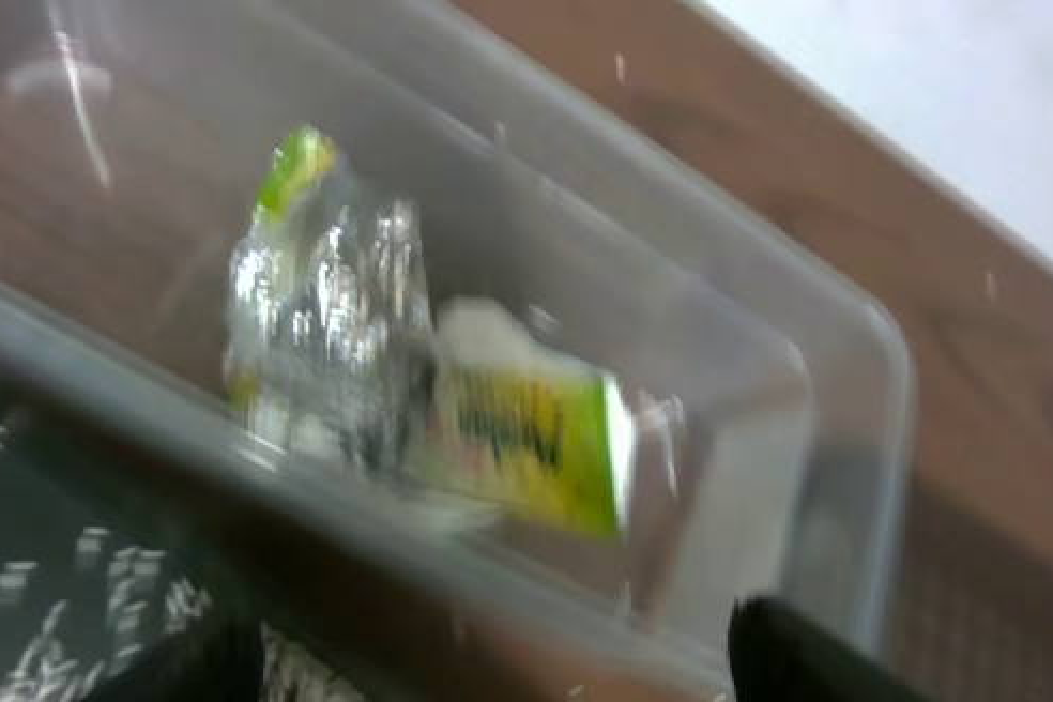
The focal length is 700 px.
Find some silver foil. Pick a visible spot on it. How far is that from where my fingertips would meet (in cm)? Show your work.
Where the fingertips would meet: at (492, 632), depth ≈ 9.5 cm
Silver foil: at (330, 322), depth ≈ 19.8 cm
Forward = object depth - fingertip depth = 19.8 - 9.5 = 10.3 cm
Right of the fingertips ≈ -4.7 cm
Down from the fingertips ≈ -5.2 cm
Straight-line distance = sqrt(forward^2 + right^2 + down^2) = sqrt(10.3^2 + (-4.7)^2 + (-5.2)^2) = 12.5 cm
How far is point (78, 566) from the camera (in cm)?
19.8
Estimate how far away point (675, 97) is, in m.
0.36
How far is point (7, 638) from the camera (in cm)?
18.7
